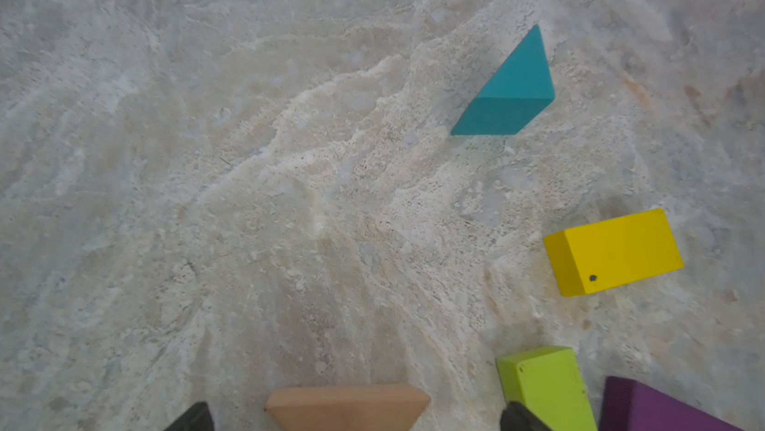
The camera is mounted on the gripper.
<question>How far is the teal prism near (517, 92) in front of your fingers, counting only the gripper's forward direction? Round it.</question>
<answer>About 9 centimeters, forward only.</answer>
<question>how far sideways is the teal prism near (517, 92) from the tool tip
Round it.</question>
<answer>About 7 centimeters to the right.</answer>
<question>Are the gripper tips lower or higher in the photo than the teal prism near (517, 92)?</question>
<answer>The gripper tips are lower in the photo.</answer>
